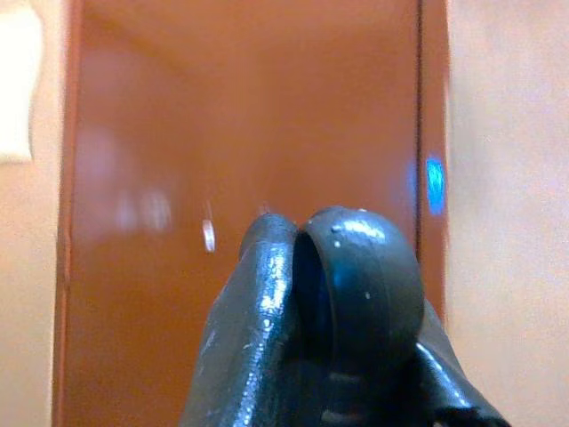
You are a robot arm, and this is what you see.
which farther the spot at pixel x=406, y=258 vs the spot at pixel x=41, y=100: The spot at pixel x=41, y=100.
the spot at pixel x=62, y=329 depth value: 861 millimetres.
the spot at pixel x=30, y=386 camera distance: 962 millimetres.
